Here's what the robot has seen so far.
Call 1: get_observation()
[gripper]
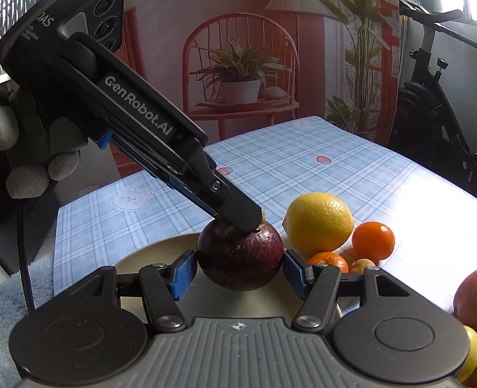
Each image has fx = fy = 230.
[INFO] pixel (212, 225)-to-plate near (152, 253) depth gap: 0.065 m
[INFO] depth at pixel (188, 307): 0.168 m
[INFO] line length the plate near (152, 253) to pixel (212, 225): 0.096 m
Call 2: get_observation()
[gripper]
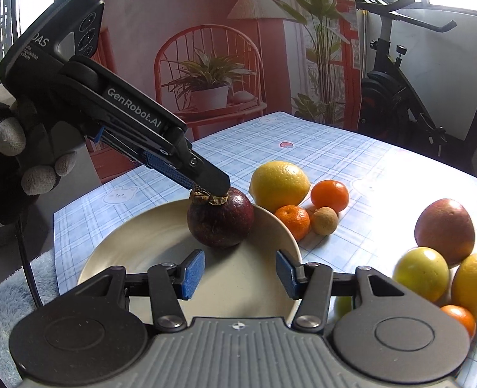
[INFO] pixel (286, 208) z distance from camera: 0.216 m
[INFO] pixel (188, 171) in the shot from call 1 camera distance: 0.106 m
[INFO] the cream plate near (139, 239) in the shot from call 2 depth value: 0.225 m
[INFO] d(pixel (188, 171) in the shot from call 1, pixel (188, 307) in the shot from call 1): 0.119 m
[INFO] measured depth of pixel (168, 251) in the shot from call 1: 0.203 m
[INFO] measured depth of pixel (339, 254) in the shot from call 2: 0.194 m
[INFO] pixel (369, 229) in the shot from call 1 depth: 0.184 m
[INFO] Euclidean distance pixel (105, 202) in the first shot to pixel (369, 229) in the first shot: 0.338 m
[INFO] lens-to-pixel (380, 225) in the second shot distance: 0.212 m
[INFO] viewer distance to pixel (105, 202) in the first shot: 0.310 m
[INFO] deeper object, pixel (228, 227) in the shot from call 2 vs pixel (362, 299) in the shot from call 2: pixel (228, 227) in the shot from call 2
